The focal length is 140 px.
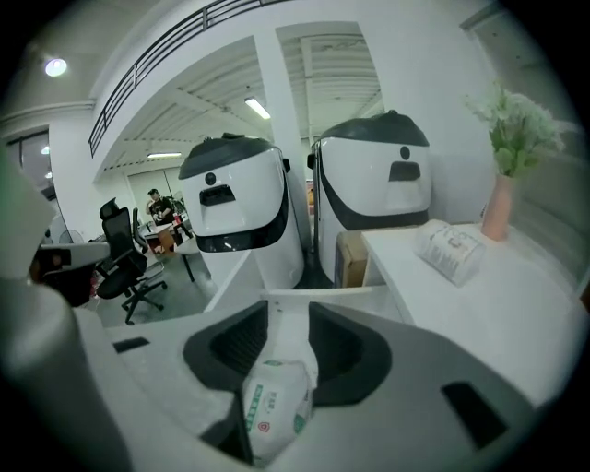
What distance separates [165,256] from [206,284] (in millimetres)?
1725

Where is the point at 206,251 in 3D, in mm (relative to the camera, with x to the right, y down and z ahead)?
(-439, 81, 664)

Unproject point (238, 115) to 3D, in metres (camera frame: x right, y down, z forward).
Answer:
(-1.186, -2.767, 2.506)

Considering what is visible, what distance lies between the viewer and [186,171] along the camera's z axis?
0.491m

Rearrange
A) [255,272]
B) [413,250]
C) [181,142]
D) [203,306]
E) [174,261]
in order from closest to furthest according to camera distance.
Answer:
[413,250], [255,272], [203,306], [174,261], [181,142]

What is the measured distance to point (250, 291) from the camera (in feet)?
0.871

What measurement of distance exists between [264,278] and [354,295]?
0.517 m

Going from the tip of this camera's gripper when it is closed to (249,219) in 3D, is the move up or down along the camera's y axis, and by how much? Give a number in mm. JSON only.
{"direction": "up", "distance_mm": 120}

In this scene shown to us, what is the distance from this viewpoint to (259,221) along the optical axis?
58.1 centimetres

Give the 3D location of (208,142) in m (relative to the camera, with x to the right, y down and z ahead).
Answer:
(-0.328, -0.379, 0.455)

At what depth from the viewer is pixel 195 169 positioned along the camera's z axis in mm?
478

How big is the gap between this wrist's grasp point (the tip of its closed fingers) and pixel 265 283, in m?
0.638

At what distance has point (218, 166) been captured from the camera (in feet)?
1.560

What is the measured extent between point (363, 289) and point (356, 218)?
0.347 metres

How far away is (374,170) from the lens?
1.430ft

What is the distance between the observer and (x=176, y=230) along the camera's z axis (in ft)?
3.913

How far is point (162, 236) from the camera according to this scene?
2047 millimetres

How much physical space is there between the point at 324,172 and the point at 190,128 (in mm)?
3579

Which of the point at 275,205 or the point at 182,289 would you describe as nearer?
the point at 275,205

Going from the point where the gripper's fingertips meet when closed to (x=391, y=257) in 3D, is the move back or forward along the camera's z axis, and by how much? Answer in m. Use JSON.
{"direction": "forward", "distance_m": 0.060}

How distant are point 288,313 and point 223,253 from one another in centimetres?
46.4

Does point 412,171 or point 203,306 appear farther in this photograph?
point 203,306

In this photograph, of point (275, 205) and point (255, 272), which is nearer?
point (255, 272)

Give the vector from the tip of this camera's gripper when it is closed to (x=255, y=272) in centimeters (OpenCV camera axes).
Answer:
(-6.9, 2.9, 19.4)

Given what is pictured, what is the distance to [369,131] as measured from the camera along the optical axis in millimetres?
395

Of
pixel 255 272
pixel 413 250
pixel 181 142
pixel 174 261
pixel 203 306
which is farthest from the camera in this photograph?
pixel 181 142

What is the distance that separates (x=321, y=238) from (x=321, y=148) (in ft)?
1.628
